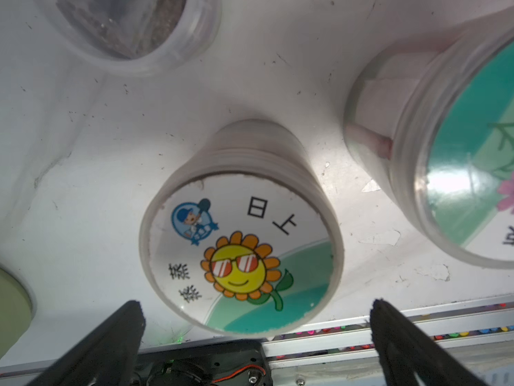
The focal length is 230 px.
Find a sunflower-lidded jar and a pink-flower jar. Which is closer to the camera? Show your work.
Sunflower-lidded jar: pixel (240, 243), depth ≈ 8.9 cm
Pink-flower jar: pixel (470, 108), depth ≈ 6.7 cm
Depths: 6.7 < 8.9
Closer to the camera: pink-flower jar
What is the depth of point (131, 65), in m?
0.090
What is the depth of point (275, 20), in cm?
13.6
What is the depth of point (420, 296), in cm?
20.6
